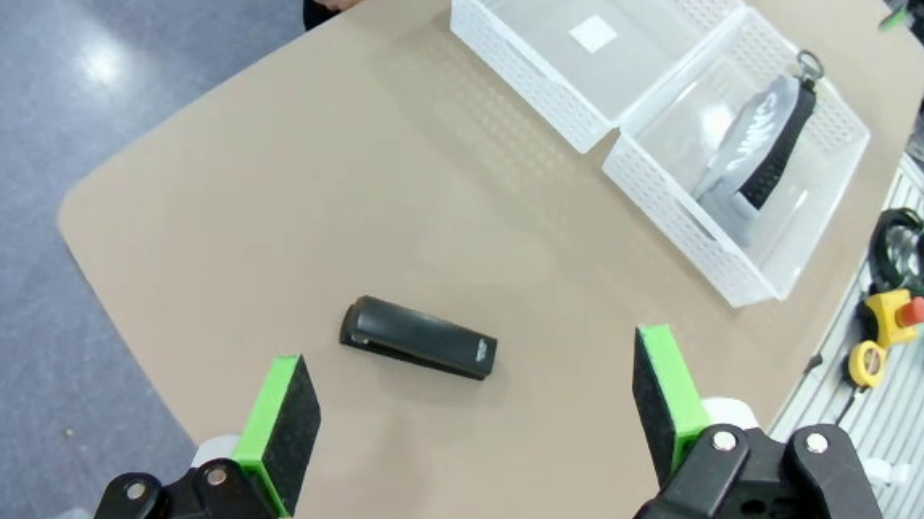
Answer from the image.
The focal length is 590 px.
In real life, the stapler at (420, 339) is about 11.7 cm long.
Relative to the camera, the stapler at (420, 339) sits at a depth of 41.3 cm.
